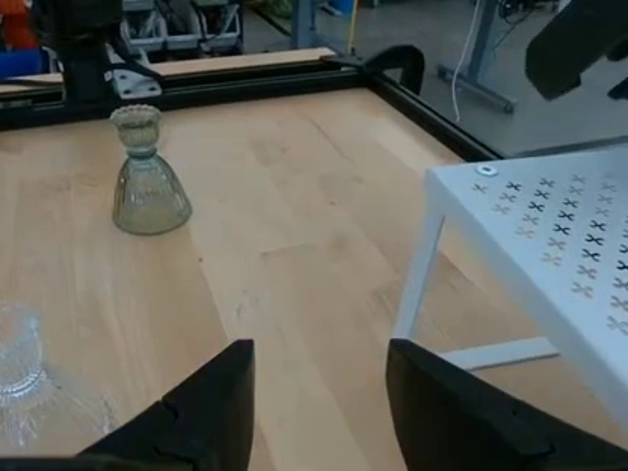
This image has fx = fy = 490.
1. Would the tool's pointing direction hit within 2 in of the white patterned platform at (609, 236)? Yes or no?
no
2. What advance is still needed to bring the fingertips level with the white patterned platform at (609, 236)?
about 0.080 m
